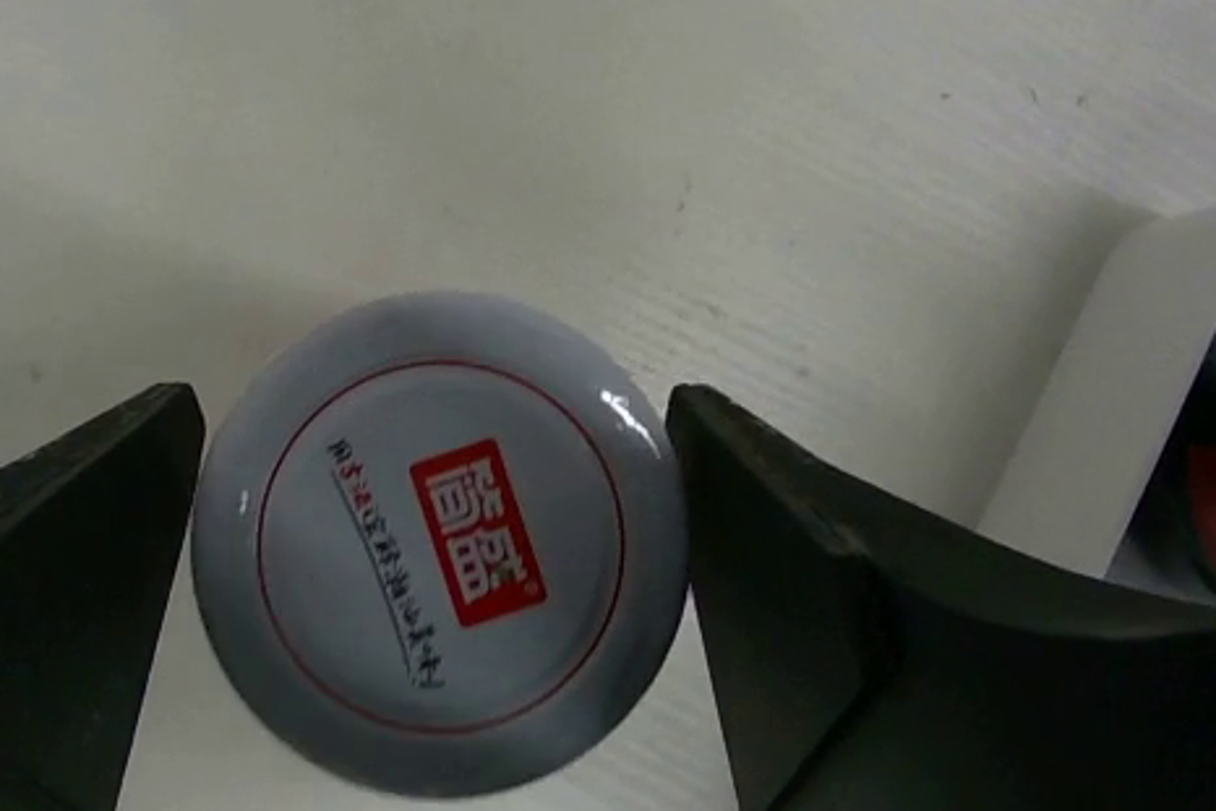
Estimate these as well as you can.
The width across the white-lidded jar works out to 6.1cm.
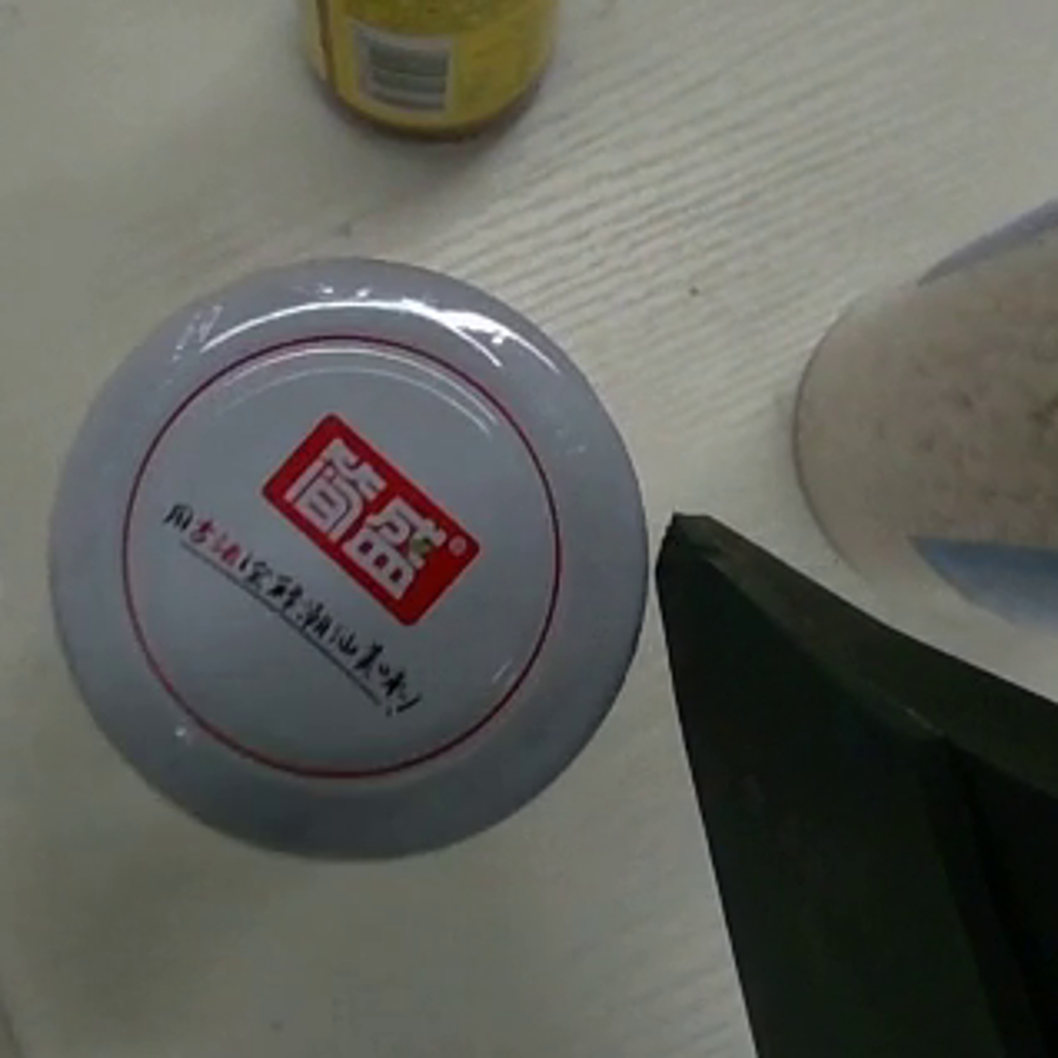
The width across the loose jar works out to 5.8cm.
